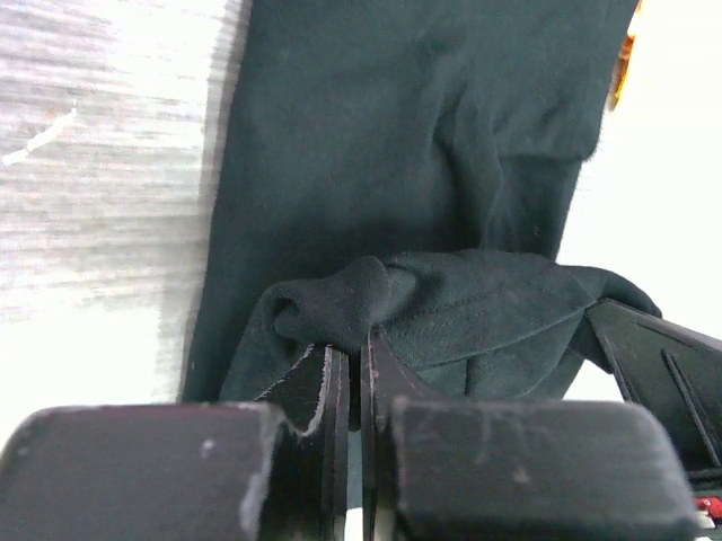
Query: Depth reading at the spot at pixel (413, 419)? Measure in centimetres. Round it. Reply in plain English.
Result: 3 centimetres.
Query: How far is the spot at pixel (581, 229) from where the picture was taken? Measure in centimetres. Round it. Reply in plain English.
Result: Its depth is about 30 centimetres.
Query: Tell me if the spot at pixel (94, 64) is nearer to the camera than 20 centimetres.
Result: Yep
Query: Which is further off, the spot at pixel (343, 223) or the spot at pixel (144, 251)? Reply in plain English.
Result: Farther: the spot at pixel (343, 223)
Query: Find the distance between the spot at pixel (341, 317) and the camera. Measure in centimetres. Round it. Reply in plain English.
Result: About 13 centimetres.
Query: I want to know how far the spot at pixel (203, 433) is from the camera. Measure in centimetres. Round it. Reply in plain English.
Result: 3 centimetres, roughly.
